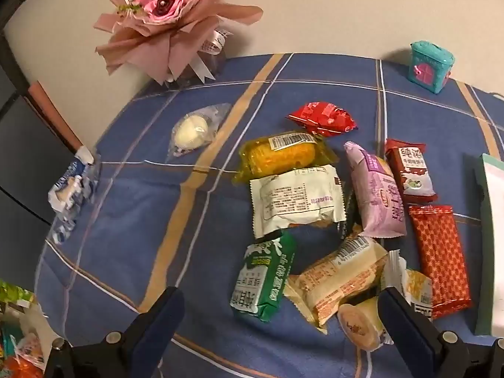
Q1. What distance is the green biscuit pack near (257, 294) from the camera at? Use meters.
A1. 0.165 meters

